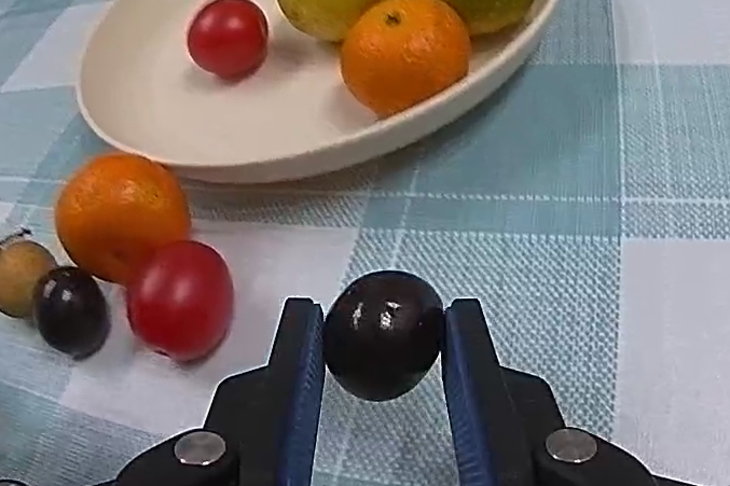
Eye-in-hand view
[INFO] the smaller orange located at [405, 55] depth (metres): 0.203
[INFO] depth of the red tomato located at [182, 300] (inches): 6.5
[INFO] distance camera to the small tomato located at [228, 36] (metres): 0.248
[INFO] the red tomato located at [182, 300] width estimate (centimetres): 3.0
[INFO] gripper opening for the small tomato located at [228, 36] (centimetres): 3.3
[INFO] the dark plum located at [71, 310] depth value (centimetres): 17.8
